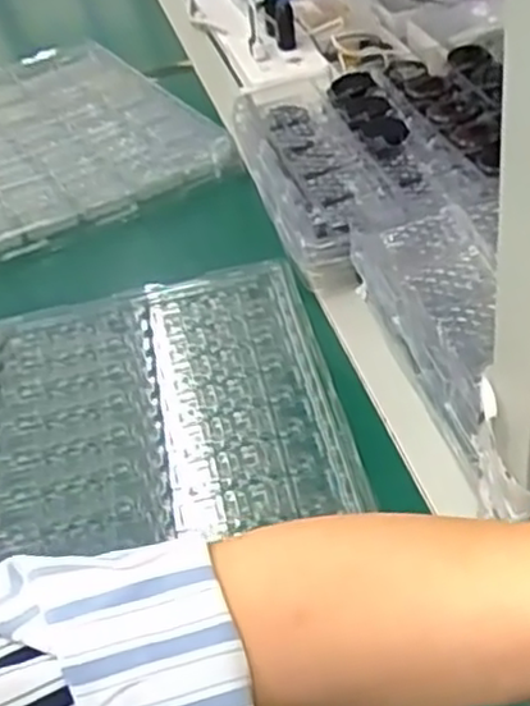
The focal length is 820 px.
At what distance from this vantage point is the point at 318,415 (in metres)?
0.59

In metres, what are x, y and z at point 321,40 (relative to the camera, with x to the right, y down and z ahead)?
(0.074, -0.380, 1.069)

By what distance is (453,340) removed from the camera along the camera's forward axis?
527 millimetres

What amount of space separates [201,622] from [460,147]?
1.945ft

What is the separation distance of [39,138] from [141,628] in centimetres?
88.3

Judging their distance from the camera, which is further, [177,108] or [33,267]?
[177,108]

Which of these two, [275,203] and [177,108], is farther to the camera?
[177,108]

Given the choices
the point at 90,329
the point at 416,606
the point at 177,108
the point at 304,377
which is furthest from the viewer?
the point at 177,108

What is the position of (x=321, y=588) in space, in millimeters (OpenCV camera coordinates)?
(18, 76, 255)

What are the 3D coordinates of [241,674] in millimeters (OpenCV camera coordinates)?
(-8, 102, 251)

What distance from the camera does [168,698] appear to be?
24.2 centimetres

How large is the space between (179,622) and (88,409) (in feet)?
1.30

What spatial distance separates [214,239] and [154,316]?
0.18 meters

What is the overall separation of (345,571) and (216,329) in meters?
0.44

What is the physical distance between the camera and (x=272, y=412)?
59.0 cm

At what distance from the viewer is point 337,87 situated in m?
0.88

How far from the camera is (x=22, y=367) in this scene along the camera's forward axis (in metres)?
0.70

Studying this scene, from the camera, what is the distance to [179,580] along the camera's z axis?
0.26 m

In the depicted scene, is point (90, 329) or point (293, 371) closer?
point (293, 371)

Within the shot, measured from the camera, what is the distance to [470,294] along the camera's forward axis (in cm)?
56.6

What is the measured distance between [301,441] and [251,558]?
0.30 meters

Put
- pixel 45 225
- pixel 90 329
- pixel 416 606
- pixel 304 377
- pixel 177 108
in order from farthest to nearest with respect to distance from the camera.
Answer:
1. pixel 177 108
2. pixel 45 225
3. pixel 90 329
4. pixel 304 377
5. pixel 416 606

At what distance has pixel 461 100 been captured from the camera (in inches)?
31.78
